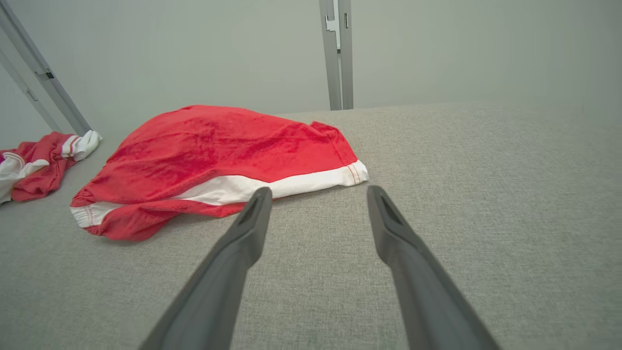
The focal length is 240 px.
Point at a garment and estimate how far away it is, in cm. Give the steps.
Location: (210, 152)
Endpoints: (74, 196), (335, 128)
Apparent span = sqrt((335 - 74)^2 + (196 - 128)^2) = 270 px
Physical span: about 29.6 cm
Distance from the camera = focal length * physical span / apparent span = 240 * 29.6 / 270 = 26.3 cm
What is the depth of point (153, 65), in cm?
76.5
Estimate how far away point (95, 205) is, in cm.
23.8
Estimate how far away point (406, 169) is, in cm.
27.6
